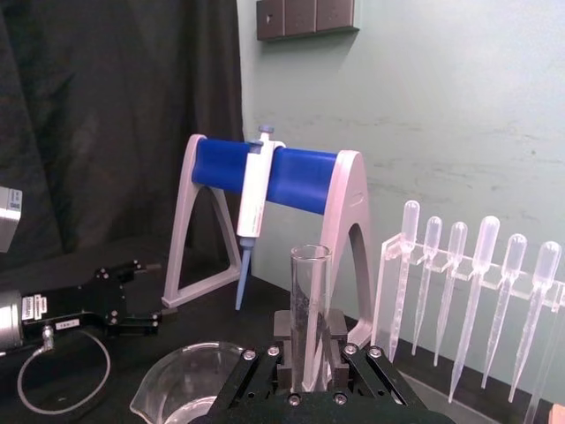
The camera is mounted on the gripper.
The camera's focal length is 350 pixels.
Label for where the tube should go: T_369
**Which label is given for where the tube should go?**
The tube should go to the place labelled T_369.

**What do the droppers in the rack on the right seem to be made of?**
Translucent plastic

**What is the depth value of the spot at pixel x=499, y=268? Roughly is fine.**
Roughly 0.30 m.

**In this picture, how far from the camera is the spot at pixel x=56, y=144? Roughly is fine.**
Roughly 0.68 m.

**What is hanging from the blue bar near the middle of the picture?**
A pipette

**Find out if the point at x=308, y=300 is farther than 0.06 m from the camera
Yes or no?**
Yes.

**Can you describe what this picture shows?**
A gripper holds a clear tube on a dark lab bench, with a pipette on a blue and white stand, a rack of plastic droppers, a glass dish and another robotic gripper nearby.

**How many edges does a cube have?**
Twelve edges

